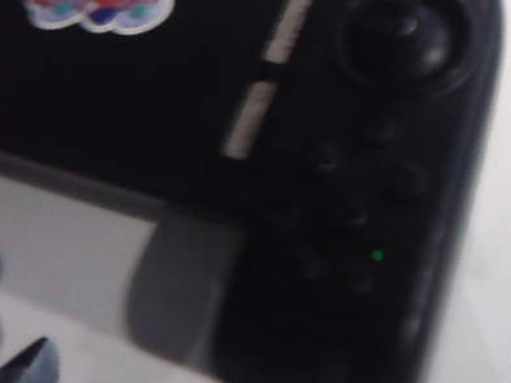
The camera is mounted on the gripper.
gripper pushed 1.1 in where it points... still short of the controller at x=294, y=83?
Yes
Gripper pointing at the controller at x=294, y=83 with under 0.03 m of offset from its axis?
Yes
